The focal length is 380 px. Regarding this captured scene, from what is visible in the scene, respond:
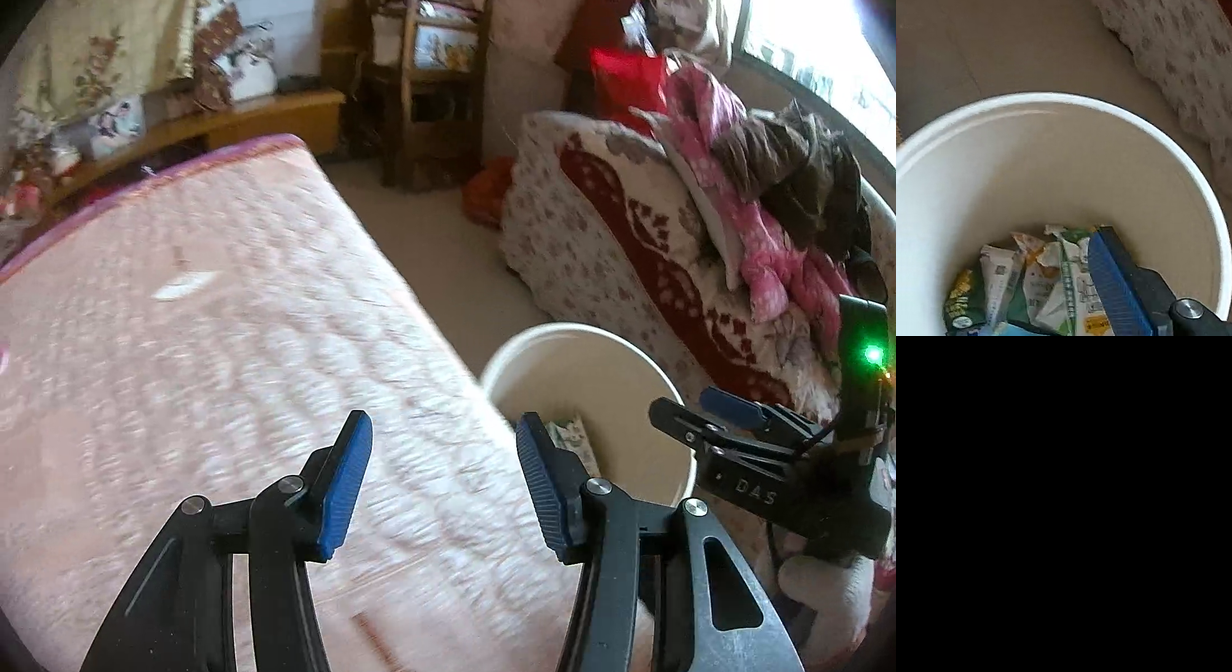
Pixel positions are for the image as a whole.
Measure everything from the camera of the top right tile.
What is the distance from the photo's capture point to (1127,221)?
36.3cm

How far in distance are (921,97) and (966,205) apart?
1.781 feet

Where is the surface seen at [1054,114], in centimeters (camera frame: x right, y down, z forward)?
(-0.8, -4.2, 30.4)

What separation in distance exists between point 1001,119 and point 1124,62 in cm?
61.3

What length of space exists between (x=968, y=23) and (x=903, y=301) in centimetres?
84.4

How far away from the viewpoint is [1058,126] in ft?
1.025

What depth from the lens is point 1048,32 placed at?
3.016ft

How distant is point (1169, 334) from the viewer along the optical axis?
7.4cm

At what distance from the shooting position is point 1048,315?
1.269 ft

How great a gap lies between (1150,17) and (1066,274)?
0.494m

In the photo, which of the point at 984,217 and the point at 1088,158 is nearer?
the point at 1088,158

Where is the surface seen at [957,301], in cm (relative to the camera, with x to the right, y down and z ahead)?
(-11.1, 15.0, 39.0)

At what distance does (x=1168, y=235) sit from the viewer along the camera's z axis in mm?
303

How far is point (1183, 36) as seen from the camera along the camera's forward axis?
569 mm

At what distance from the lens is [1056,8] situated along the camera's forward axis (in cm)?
97.0

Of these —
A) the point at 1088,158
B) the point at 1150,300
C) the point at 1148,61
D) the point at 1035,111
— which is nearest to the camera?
the point at 1150,300

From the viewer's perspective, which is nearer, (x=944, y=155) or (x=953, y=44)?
(x=944, y=155)
